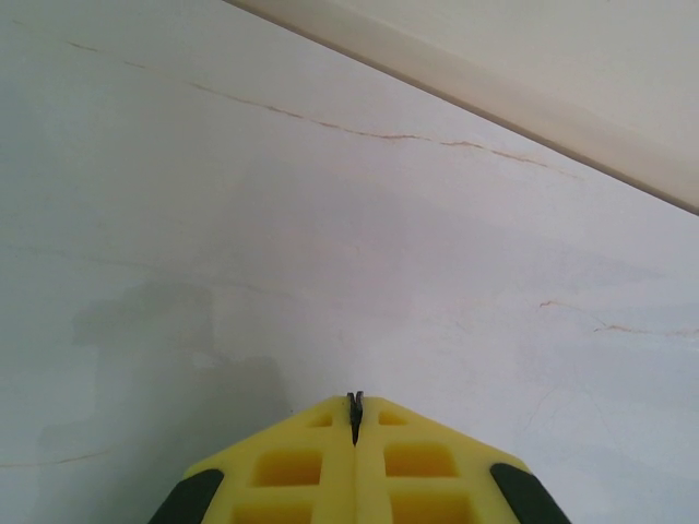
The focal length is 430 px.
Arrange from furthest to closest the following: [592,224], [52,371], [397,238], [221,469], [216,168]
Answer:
1. [592,224]
2. [397,238]
3. [216,168]
4. [52,371]
5. [221,469]

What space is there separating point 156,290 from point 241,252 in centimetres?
2.5

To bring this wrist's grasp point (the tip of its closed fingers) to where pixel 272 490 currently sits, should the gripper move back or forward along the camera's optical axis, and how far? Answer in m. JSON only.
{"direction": "back", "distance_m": 0.035}

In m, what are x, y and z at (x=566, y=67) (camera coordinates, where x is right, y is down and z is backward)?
(0.072, -0.065, -0.142)

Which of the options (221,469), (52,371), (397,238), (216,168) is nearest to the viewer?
(221,469)

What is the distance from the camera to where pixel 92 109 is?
0.112 metres

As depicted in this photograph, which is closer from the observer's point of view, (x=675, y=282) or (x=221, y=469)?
(x=221, y=469)

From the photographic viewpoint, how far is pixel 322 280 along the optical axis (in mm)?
133

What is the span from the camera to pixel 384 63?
153 mm

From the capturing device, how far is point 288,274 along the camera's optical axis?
129mm

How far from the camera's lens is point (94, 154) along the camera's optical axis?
0.366 ft

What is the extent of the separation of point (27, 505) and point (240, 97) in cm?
11.8

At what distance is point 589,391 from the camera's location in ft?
0.574

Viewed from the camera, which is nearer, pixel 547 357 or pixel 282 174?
pixel 282 174

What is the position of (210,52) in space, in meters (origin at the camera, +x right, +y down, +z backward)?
(-0.042, -0.062, -0.127)

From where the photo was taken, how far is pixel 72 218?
108 millimetres

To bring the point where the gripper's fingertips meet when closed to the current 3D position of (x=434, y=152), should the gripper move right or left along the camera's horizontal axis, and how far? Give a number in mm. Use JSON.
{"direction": "right", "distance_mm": 29}

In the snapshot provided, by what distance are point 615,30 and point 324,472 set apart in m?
0.143

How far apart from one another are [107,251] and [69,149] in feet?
0.092

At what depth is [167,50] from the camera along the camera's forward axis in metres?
0.122

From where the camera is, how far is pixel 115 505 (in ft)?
0.344

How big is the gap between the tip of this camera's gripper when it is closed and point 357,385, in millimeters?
41

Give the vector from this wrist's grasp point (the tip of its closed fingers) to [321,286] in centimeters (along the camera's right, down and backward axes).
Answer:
(-1.0, -2.7, -4.0)

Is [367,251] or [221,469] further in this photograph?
[367,251]

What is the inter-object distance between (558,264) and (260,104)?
0.431ft

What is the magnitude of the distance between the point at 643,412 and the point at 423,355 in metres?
0.118

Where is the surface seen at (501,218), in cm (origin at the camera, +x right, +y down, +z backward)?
(5.9, -1.6, -16.6)
